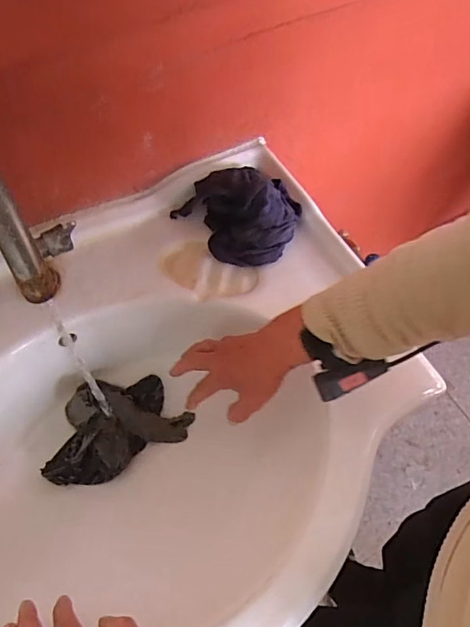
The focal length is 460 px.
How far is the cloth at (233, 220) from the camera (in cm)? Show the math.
Edge pixels: (196, 181), (279, 258)
Actual span ≈ 14.2 cm
Apparent span = √((279 − 196)² + (258 − 181)²) = 113 px
Depth = focal length × actual span ÷ apparent span = 460 × 14.2 ÷ 113 = 57.8 cm
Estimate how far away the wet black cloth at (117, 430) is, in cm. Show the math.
Edge pixels: (55, 484), (188, 412)
Actual span ≈ 19.4 cm
Apparent span = √((188 − 55)² + (484 − 412)²) = 151 px
Depth = focal length × actual span ÷ apparent span = 460 × 19.4 ÷ 151 = 59.1 cm
